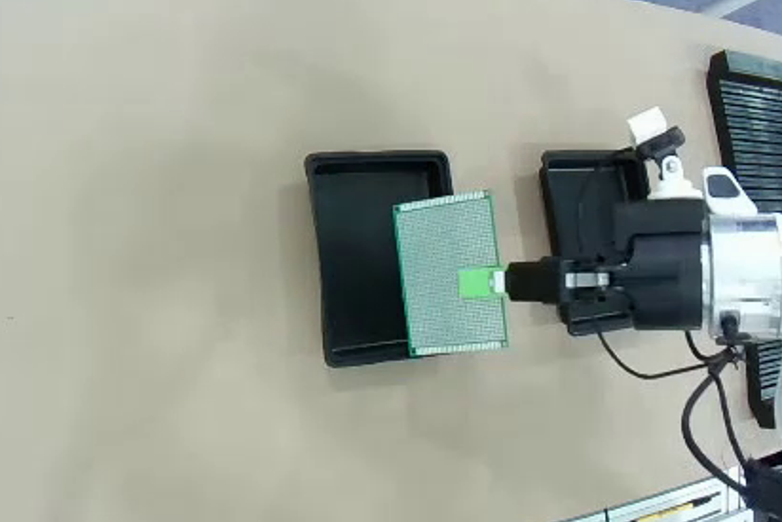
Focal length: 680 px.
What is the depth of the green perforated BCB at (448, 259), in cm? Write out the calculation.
True size ≈ 11.9 cm
Edges: (441, 197), (460, 352)
Size in pixels = sqrt((460 - 441)^2 + (352 - 197)^2) = 156 px
Distance from the camera = focal length * true size / size in pixels = 680 * 11.9 / 156 = 51.9 cm
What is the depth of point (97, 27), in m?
0.559
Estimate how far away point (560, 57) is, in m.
0.684
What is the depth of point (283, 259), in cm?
61.1
